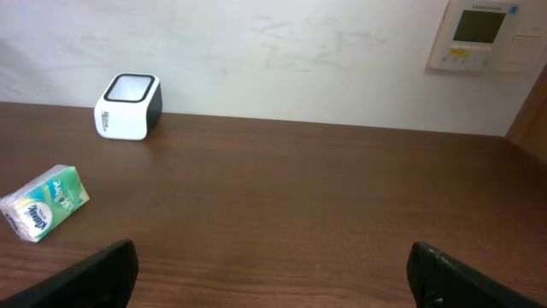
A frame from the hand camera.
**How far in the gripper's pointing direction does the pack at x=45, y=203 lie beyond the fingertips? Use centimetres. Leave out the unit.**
16.9

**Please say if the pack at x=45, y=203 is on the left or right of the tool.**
left

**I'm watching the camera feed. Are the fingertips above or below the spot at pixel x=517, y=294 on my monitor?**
above

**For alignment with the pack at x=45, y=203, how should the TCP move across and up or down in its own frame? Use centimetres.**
24.0 left, 9.8 down

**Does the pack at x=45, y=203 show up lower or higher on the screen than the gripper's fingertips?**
higher

